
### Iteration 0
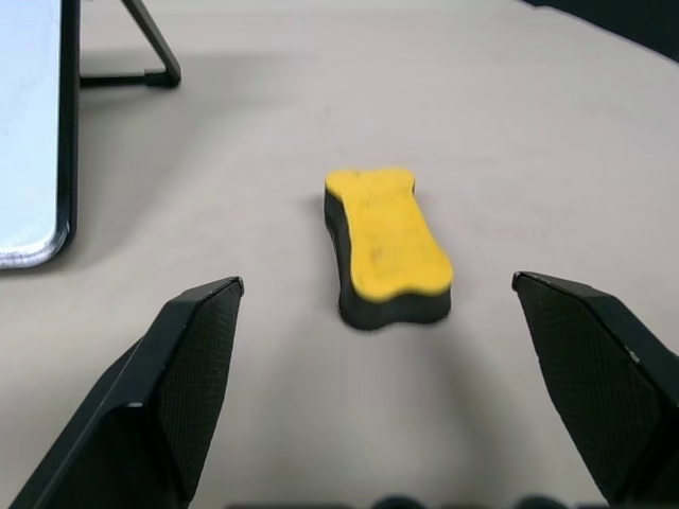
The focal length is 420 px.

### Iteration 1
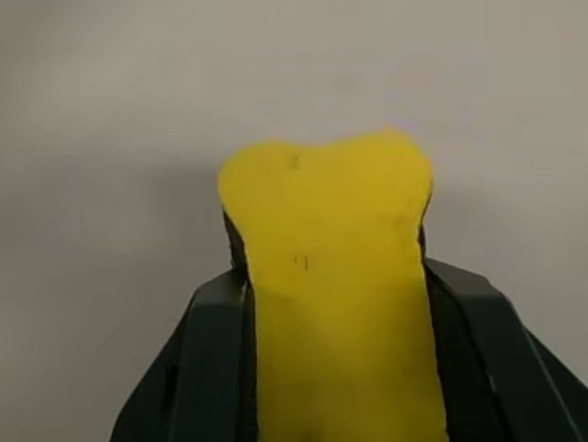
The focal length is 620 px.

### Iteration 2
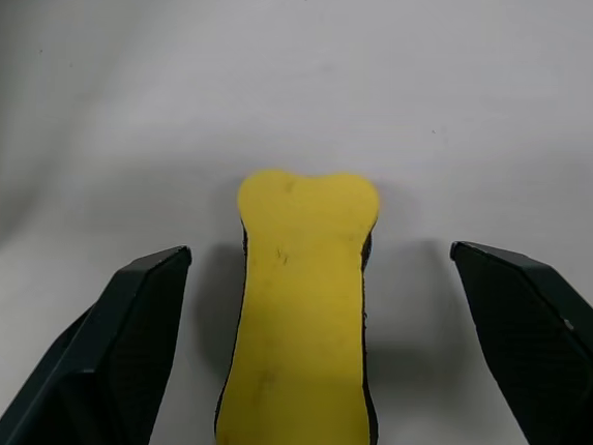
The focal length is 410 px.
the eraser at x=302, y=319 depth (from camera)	3.5 inches
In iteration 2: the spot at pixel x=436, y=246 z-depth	4.7 inches
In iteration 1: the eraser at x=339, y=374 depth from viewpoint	3.2 inches
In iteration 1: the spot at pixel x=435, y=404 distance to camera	3.1 inches
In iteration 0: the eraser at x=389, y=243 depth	5.5 inches
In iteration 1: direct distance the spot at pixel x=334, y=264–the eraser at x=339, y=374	0.7 inches
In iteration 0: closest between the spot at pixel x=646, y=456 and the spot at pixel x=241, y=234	The spot at pixel x=646, y=456
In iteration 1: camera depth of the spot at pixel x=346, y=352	3.2 inches
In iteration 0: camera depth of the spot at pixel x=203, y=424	3.0 inches
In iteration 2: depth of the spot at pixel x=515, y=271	3.1 inches
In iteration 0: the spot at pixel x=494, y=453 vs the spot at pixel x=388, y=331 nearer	The spot at pixel x=494, y=453
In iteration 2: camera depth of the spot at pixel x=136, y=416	2.7 inches
